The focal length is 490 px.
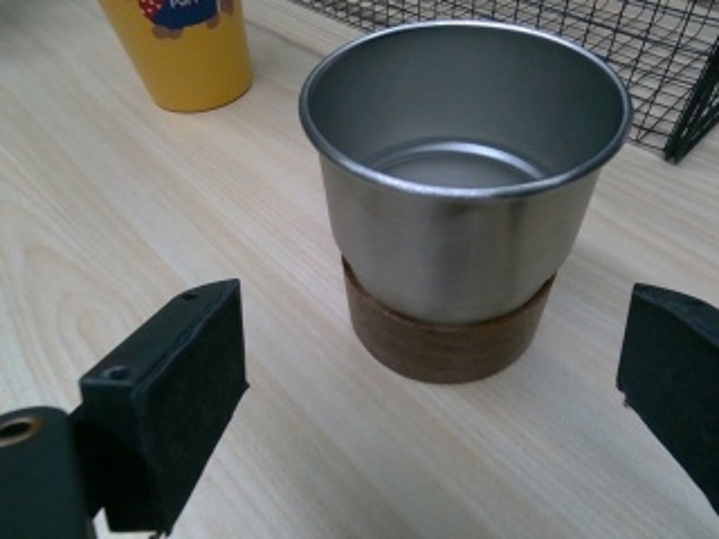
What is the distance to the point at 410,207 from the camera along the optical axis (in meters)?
0.10

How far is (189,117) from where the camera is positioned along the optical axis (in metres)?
0.27

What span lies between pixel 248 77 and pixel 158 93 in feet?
0.16

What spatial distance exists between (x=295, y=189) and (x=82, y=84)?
0.18 metres

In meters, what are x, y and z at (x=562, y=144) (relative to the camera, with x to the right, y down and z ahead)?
(0.060, -0.037, 0.141)

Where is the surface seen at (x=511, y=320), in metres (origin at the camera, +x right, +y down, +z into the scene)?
(0.043, 0.014, 0.135)

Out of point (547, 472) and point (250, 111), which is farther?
point (250, 111)

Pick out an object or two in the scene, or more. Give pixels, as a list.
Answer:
- steel cup [463, 189]

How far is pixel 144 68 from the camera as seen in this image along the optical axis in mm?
260

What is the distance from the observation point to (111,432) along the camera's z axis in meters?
0.06

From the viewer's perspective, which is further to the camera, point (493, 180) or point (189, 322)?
point (493, 180)

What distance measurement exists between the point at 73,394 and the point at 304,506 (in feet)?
0.29

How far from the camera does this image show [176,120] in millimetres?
274

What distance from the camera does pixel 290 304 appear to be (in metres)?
0.18

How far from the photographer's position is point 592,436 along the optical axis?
0.14 metres

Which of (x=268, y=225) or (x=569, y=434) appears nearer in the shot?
(x=569, y=434)

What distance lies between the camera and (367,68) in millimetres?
144

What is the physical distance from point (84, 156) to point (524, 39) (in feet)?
0.73
